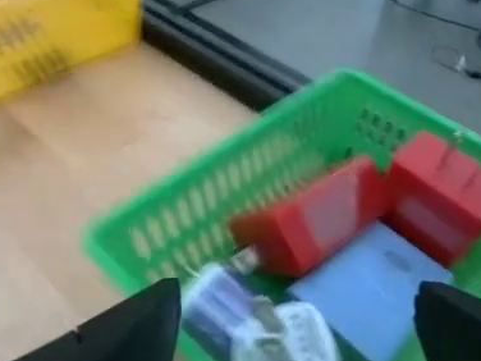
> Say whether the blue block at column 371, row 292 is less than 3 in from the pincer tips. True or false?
true
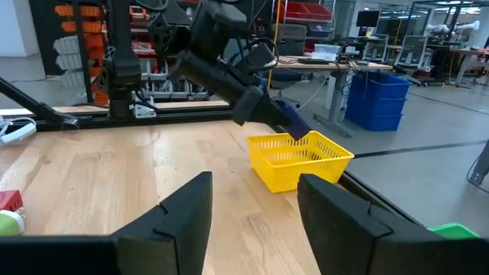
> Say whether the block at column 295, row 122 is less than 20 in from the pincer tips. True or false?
true
